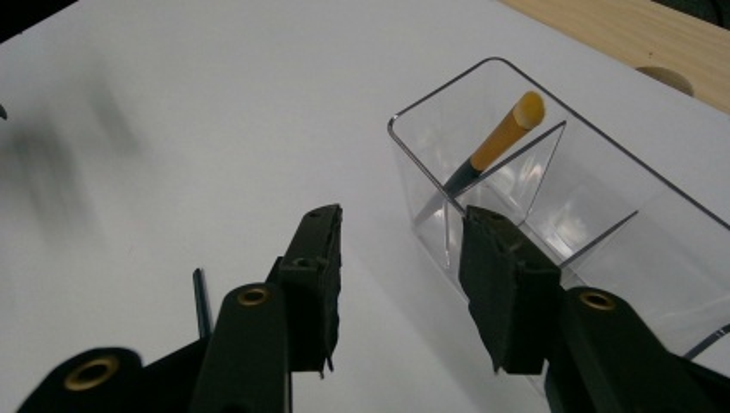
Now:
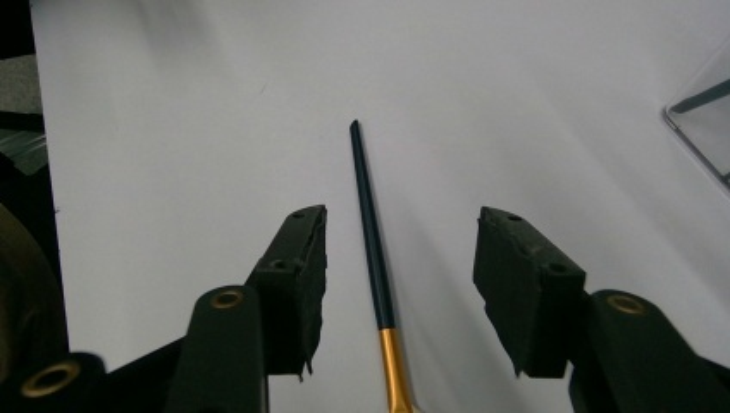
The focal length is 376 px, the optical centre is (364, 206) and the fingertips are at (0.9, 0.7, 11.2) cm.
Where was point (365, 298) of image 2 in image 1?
out of view
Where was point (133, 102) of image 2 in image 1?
[28, 276]
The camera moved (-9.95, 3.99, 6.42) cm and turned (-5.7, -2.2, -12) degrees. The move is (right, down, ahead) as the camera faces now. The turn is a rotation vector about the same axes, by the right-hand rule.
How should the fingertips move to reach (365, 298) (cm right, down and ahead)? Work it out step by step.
In image 1: out of view, so can't triangulate
Depth ~ 16.8 cm
Right of the camera = (x - centre x) * depth / focal length = (365 - 364) * 16.8 / 376 = 0.0 cm
Down from the camera = (y - centre y) * depth / focal length = (298 - 206) * 16.8 / 376 = 4.1 cm
Offset = (right, down, depth) - fingertips = (0.0, 4.1, 16.8) - (0.9, 0.7, 11.2) = (-0.9, 3.4, 5.6) cm
Is that point where the fingertips would close? no
